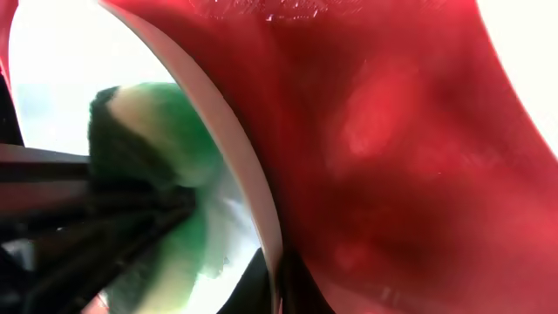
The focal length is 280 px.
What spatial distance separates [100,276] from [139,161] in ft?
0.126

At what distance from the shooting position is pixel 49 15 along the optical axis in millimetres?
116

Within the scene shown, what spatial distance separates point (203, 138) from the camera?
3.64 inches

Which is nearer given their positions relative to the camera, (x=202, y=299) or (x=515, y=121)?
(x=515, y=121)

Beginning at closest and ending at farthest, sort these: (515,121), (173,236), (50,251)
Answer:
1. (515,121)
2. (50,251)
3. (173,236)

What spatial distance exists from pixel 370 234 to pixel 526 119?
4.5 cm

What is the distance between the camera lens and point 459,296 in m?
0.071

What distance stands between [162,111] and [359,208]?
0.220 ft

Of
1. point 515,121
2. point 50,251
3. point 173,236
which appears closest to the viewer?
point 515,121

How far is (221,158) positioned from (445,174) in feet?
0.214

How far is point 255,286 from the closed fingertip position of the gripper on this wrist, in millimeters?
30

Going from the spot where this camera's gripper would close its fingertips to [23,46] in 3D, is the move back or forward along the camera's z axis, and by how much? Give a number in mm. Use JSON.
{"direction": "forward", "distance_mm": 34}

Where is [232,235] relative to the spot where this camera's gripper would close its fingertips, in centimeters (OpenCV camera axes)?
(-1.6, -0.5, 1.0)

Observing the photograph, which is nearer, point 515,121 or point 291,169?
point 515,121

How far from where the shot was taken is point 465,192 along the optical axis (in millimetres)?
63

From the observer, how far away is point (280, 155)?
89 mm

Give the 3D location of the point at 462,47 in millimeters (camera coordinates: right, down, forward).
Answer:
(37, -22, 56)

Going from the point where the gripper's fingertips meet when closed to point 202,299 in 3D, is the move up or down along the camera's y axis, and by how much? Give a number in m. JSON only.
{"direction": "down", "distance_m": 0.028}

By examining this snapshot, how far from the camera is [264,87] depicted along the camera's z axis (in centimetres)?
8.5

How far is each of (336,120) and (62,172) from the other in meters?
0.083

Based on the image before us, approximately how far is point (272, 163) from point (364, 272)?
44mm

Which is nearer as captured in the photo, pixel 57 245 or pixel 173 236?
pixel 57 245

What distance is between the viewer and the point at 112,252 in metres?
0.090

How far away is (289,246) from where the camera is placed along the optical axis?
99 mm

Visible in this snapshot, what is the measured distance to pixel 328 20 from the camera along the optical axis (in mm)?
69

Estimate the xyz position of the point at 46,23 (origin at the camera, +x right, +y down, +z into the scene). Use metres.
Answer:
(-0.097, -0.056, 0.118)

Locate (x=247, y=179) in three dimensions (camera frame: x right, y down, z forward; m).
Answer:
(-0.009, 0.007, 0.087)
